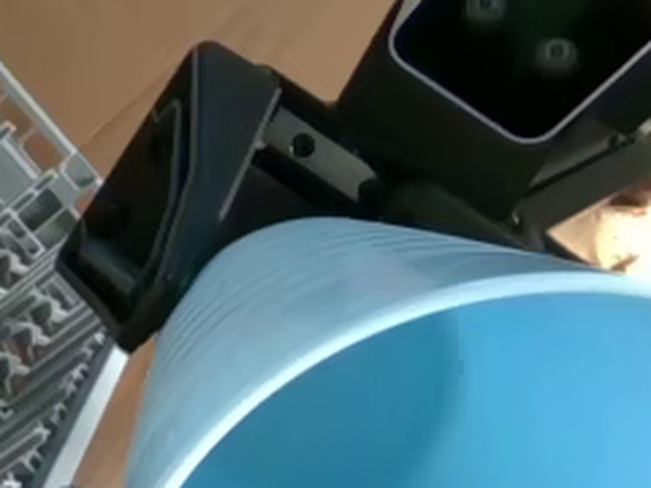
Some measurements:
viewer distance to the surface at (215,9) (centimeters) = 92.4
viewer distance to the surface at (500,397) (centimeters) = 14.3
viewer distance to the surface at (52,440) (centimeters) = 60.1
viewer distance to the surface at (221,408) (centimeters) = 7.2
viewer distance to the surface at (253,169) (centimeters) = 22.1
